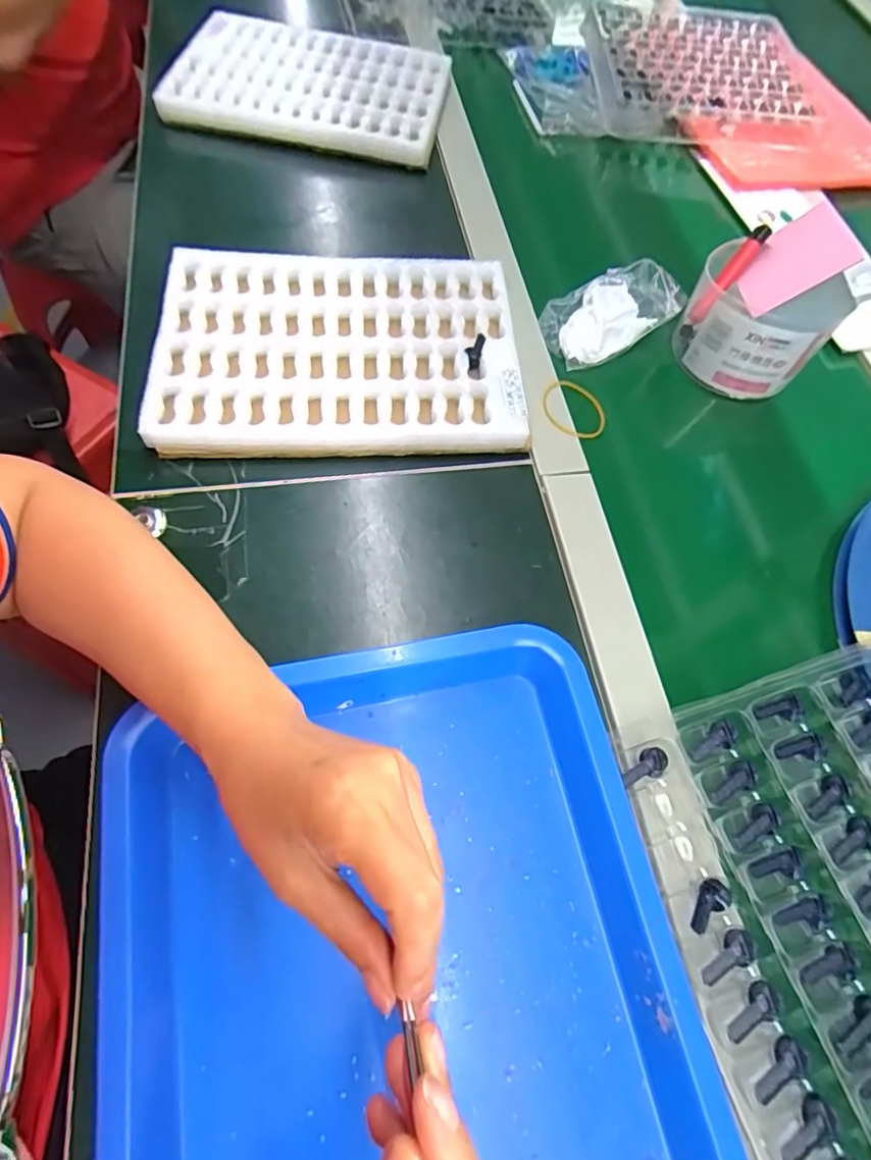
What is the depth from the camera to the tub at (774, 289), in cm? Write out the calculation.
Edges: (841, 218), (694, 379)
True size across the view ≈ 17.8 cm
Size in the image = √((841 − 694)² + (379 − 218)²) = 218 px
Focal length ≈ 580 px
Depth = focal length × true size / size in the image = 580 × 17.8 / 218 = 47.4 cm
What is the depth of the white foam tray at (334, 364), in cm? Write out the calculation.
Edges: (149, 362), (519, 362)
True size across the view ≈ 29.1 cm
Size in the image = 519 − 149 = 370 px
Depth = focal length × true size / size in the image = 580 × 29.1 / 370 = 45.6 cm
